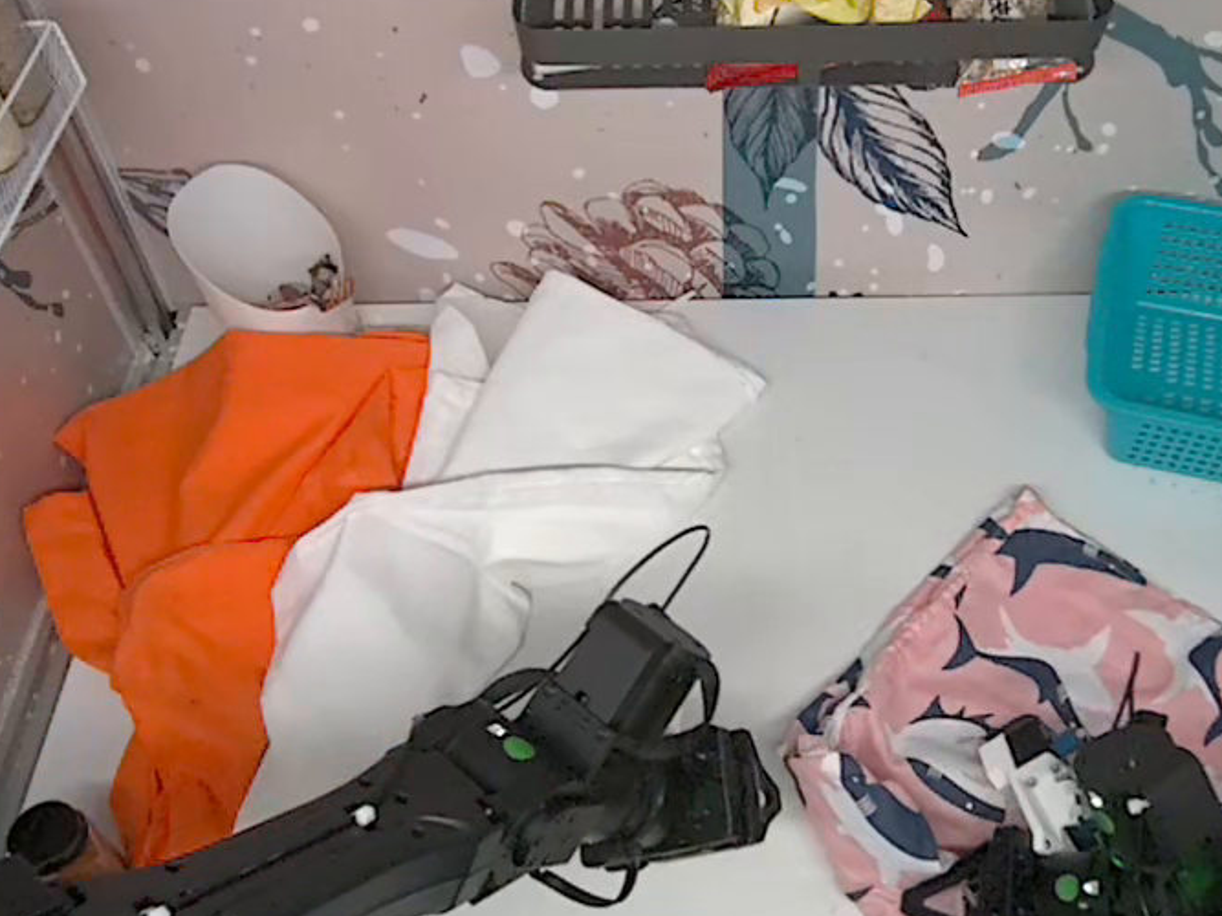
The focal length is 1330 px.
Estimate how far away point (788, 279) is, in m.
1.265
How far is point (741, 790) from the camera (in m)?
0.766
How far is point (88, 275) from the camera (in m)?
1.201
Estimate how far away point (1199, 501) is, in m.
1.098
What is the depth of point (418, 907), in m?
0.572
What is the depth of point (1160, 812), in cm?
70.4
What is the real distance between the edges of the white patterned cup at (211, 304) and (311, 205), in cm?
12.1
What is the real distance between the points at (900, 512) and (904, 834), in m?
0.305
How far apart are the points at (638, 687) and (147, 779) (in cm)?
44.4
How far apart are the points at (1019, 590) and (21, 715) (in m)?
0.783
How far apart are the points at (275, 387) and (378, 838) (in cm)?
63.0
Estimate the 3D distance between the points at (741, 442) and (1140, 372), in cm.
37.0
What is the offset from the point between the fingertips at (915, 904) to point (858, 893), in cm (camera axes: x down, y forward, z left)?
-0.6, 0.3, 3.7
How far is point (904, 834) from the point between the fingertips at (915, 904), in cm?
6.3
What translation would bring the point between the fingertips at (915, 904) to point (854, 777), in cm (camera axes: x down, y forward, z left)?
-9.0, -2.8, 4.2
